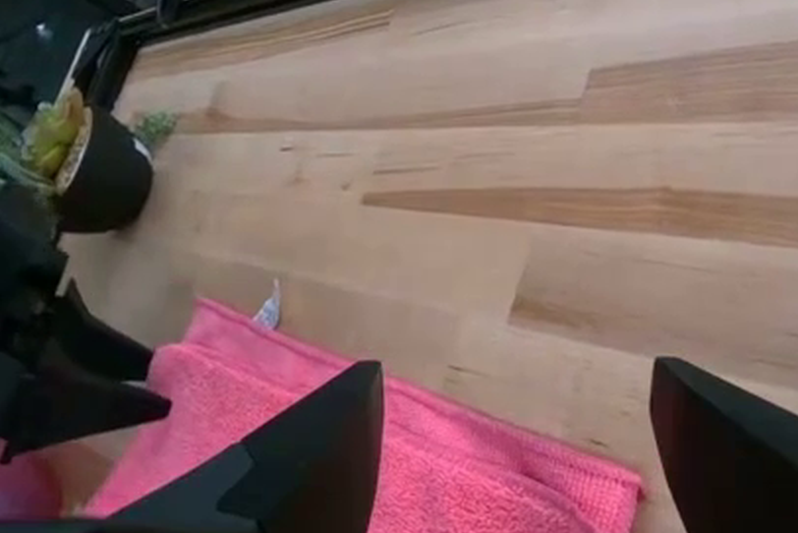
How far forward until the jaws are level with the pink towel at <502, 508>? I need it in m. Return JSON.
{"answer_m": 0.092}
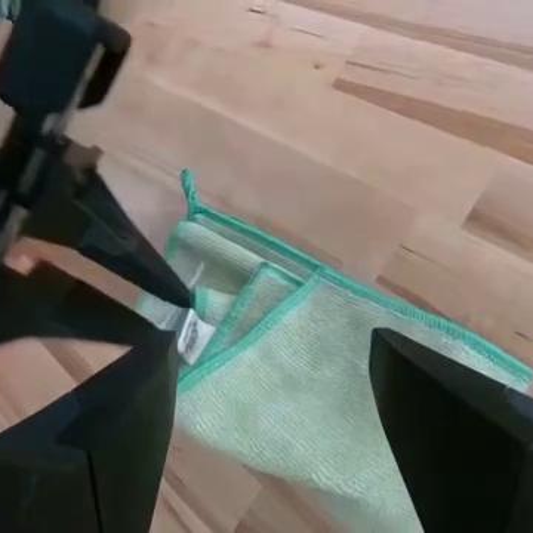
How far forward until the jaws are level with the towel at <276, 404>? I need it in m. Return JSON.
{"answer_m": 0.139}
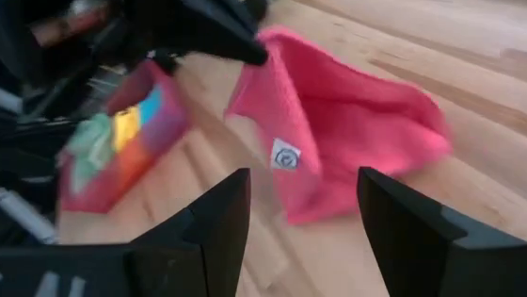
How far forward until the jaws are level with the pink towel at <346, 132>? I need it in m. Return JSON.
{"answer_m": 0.185}
